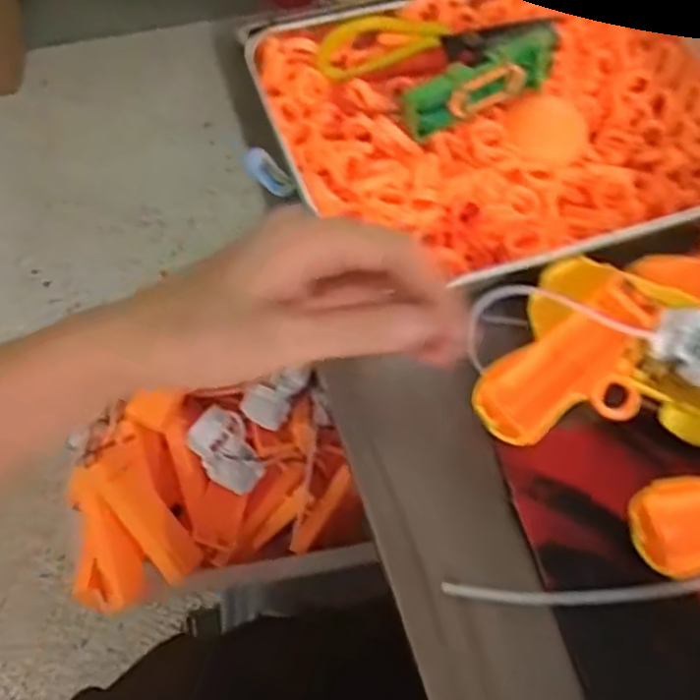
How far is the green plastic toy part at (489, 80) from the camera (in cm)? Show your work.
Endpoints: (400, 105), (558, 34)
Physical span ≈ 11.0 cm
Span in the image = √((558 - 400)² + (105 - 34)²) = 173 px
Focal length ≈ 700 px
Depth = focal length · physical span / span in the image = 700 · 11.0 / 173 = 44.5 cm
